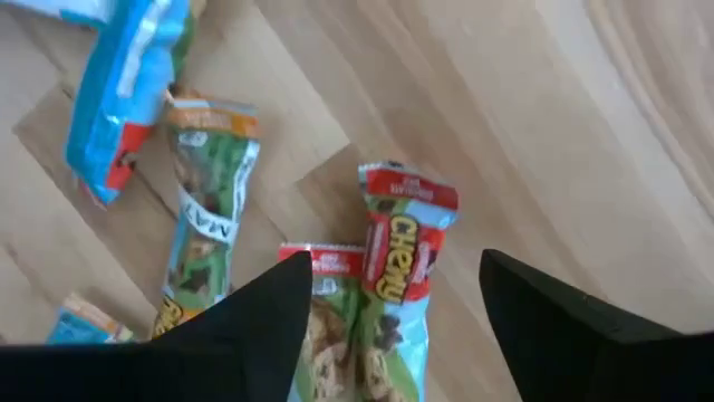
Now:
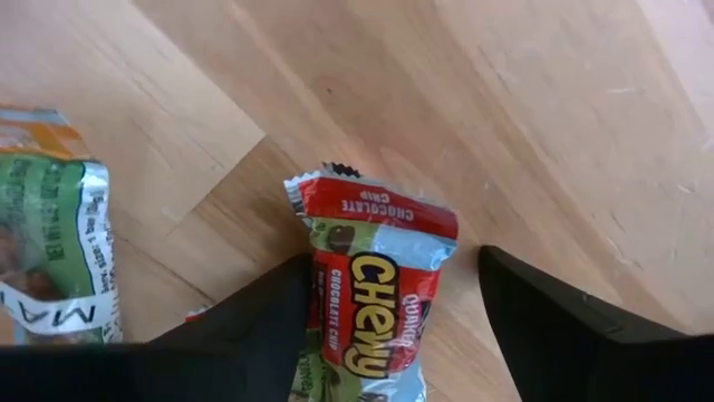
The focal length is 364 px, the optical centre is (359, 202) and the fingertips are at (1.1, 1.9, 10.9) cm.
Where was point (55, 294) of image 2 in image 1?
[216, 211]
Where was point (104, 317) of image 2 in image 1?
[231, 237]
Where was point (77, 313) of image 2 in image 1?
[221, 228]
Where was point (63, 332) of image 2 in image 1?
[212, 237]
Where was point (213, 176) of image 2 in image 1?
[313, 164]
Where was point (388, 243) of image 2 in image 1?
[415, 210]
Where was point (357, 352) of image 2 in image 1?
[385, 281]
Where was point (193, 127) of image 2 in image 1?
[309, 133]
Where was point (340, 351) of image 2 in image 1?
[374, 280]
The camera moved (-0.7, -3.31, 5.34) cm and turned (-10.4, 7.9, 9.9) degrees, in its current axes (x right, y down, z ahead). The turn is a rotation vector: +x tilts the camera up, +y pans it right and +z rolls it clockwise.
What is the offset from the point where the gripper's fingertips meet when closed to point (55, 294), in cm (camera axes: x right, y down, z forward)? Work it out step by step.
Match in image 1: (216, 211)
Lens distortion: small
With the camera's turn undone = (216, 211) rotated by (10.4, -7.9, -9.9) degrees = (152, 174)
Disparity in y = 174 - 294 = -120 px
Pixels from centre = 174 - 202 = -28 px
Depth = (focal length * move down - pixels from centre * move ahead) / disparity = (364 * (-3.31) - (-28) * 5.34) / (-120) = (-1204.84 - (-149.52)) / (-120) = -1055.32 / (-120) = 8.8 cm
Right of the camera = (x - centre x) * depth / focal length = (55 - 359) * 8.8 / 364 = -7.3 cm
Down from the camera = (y - centre y) * depth / focal length = (294 - 202) * 8.8 / 364 = 2.2 cm
From the fingertips = (right, down, depth) - fingertips = (-7.3, 2.2, 8.8) - (1.1, 1.9, 10.9) = (-8.4, 0.3, -2.1) cm
Between the fingers? no
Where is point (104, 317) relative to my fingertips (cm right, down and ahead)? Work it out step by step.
Match in image 1: (231, 237)
Lens distortion: small
With the camera's turn undone = (231, 237) rotated by (10.4, -7.9, -9.9) degrees = (175, 198)
Disparity in y = 198 - 317 = -119 px
Pixels from centre = 198 - 202 = -4 px
Depth = (focal length * move down - pixels from centre * move ahead) / disparity = (364 * (-3.31) - (-4) * 5.34) / (-119) = (-1204.84 - (-21.36)) / (-119) = -1183.48 / (-119) = 9.9 cm
Right of the camera: about -7.1 cm
Down from the camera: about 3.2 cm
From the fingertips = (right, down, depth) - fingertips = (-7.1, 3.2, 9.9) - (1.1, 1.9, 10.9) = (-8.2, 1.3, -1.0) cm
Between the fingers? no
